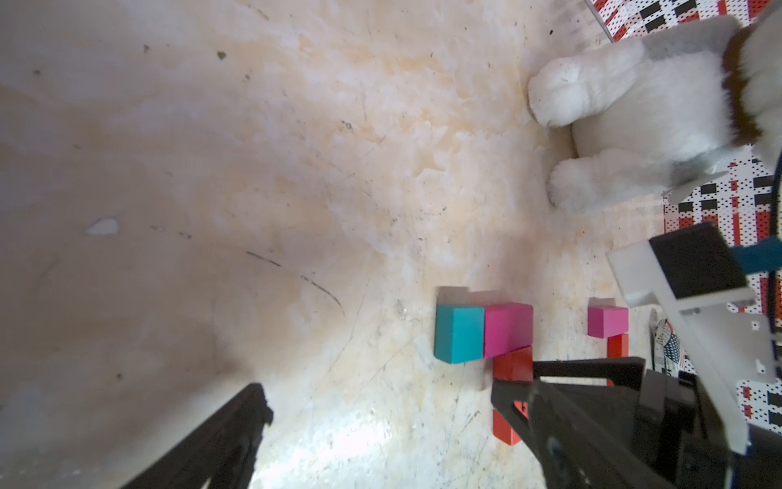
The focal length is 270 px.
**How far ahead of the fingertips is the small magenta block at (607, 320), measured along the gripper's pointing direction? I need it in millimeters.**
170 millimetres

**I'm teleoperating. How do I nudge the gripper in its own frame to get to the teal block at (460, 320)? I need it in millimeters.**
right by 39 millimetres; down by 23 millimetres; forward by 62 millimetres

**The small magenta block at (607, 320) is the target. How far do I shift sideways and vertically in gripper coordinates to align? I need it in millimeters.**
right by 235 millimetres; down by 120 millimetres

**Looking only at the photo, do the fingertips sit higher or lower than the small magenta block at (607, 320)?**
lower

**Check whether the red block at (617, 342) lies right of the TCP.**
yep

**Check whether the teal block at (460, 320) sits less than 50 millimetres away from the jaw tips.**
nope

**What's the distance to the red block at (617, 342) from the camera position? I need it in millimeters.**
334 millimetres

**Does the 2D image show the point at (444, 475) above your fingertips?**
nope

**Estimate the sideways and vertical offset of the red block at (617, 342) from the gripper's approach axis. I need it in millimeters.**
right by 273 millimetres; down by 165 millimetres

